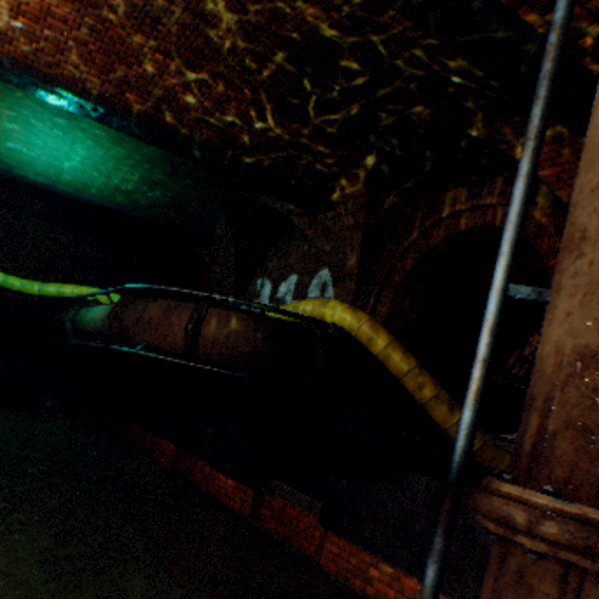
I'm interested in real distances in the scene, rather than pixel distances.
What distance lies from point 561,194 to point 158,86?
547 cm

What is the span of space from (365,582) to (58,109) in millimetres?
8848

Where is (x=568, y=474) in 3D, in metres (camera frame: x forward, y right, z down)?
(2.64, 1.20, 0.82)

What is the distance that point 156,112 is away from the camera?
873cm

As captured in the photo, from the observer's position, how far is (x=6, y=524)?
13633mm

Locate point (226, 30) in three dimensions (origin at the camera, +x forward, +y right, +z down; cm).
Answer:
(709, -94, -307)

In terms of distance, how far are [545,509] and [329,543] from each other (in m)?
4.56

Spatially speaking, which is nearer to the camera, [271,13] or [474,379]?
[474,379]

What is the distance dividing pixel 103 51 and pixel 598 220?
268 inches

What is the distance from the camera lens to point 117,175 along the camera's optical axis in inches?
488

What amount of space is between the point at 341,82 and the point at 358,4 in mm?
1757

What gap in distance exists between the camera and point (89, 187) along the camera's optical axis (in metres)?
12.9

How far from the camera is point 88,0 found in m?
6.92

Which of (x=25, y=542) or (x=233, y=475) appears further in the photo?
(x=25, y=542)

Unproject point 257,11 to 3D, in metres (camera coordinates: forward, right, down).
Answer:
(6.64, -0.53, -3.04)

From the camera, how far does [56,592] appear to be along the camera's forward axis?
11.3 meters

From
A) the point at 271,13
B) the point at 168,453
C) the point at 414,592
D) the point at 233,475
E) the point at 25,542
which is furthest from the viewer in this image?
the point at 25,542

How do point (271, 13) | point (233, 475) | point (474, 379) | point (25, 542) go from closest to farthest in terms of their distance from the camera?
point (474, 379) < point (271, 13) < point (233, 475) < point (25, 542)

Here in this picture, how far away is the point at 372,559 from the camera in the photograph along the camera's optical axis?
593 centimetres

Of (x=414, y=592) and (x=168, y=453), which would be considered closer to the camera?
(x=414, y=592)

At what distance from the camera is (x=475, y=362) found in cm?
315

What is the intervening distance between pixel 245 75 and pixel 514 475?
21.5 ft

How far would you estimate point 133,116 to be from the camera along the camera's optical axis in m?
8.74
